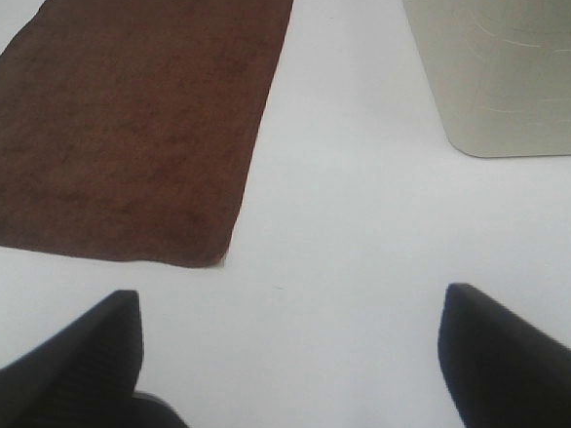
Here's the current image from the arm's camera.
Question: What is the direct line distance between the bin @ (501,65) and point (144,231)?
Answer: About 31.9 cm.

Question: What is the direct line distance between point (473,355) and point (143,307)?
Answer: About 31.9 cm.

Question: What is the direct line distance between point (213,225) and point (374,35)?
Answer: About 33.0 cm.

Question: What is the direct line distance between point (159,43) and point (486,64)?
Answer: About 38.8 cm.

Question: Is the bin @ (501,65) in excess of 60 cm from the lens? True or false?
Answer: False.

